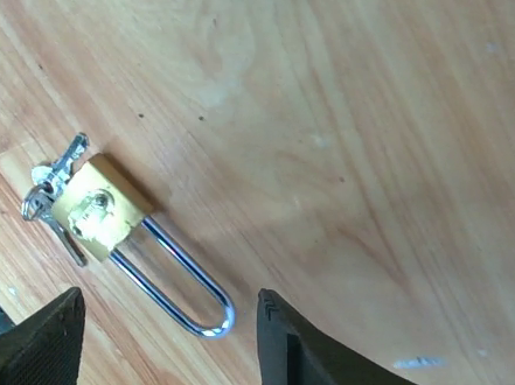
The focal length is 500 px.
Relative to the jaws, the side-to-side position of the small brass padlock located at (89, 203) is 2.9 cm to the left.
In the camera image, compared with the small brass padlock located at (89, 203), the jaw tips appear lower.
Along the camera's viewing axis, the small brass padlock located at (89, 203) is 16.7 cm out.
